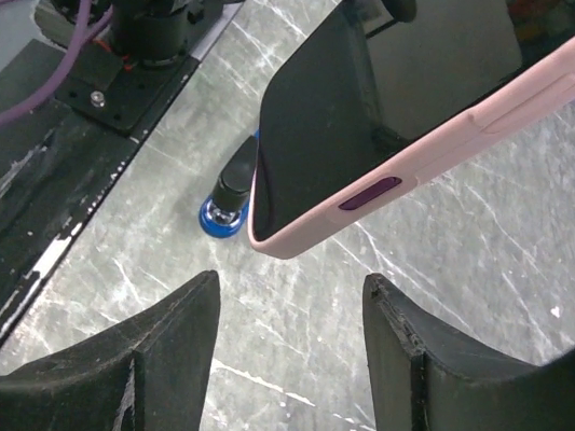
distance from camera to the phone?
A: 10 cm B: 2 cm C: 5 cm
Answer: A
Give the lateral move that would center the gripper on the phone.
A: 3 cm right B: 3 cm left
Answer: A
